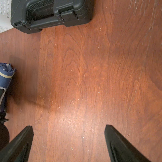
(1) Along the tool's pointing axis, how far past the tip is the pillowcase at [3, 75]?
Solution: 221 millimeters
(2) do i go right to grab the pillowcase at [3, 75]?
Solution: no
